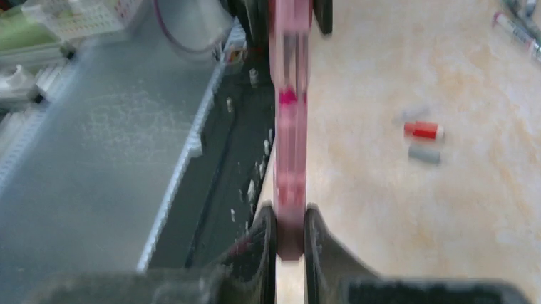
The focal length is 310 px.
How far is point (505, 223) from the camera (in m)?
0.27
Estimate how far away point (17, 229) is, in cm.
44.7
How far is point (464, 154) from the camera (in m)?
0.31
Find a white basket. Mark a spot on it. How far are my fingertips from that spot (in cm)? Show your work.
Where the fingertips would meet: at (294, 215), depth ≈ 14.9 cm
White basket: at (74, 18), depth ≈ 62.9 cm
Ahead = object depth - fingertip depth = 62.9 - 14.9 = 48.0 cm
Right of the fingertips ≈ -46.7 cm
Down from the fingertips ≈ -34.1 cm
Straight-line distance = √(ahead² + right² + down²) = √(48.0² + (-46.7)² + (-34.1)²) = 75.2 cm
